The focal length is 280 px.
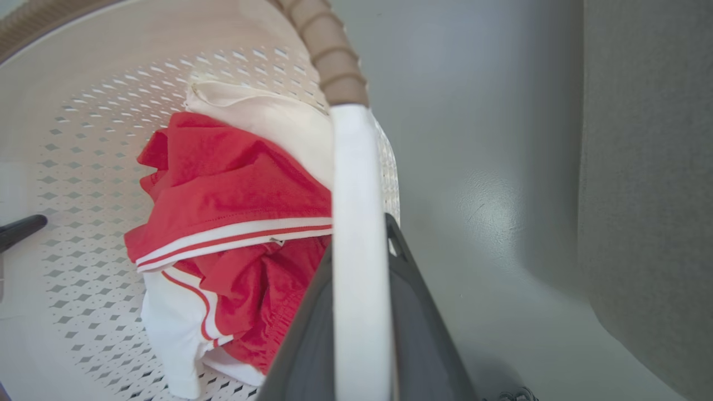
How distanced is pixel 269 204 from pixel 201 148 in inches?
2.09

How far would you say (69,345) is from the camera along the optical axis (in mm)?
182

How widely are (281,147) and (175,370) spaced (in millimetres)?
169

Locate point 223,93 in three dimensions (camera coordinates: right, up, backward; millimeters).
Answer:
(-79, 64, -160)

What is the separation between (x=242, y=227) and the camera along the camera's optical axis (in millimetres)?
145

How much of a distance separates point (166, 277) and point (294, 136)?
0.124 m

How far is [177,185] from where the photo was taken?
15.1 centimetres

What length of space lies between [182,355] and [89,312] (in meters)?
0.093

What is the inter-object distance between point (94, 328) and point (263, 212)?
0.597 ft

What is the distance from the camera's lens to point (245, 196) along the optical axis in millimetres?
150

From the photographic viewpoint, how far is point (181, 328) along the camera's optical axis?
0.174 metres

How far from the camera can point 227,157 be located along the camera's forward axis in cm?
15.7

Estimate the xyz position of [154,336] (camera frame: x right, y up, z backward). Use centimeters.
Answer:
(-13.8, -9.3, -18.1)

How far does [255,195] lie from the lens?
0.497ft

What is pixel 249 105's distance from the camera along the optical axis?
16.1cm

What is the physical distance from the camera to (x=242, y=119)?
0.162 m

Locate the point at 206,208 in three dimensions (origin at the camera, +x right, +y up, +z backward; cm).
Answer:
(-7.9, -0.4, -14.3)
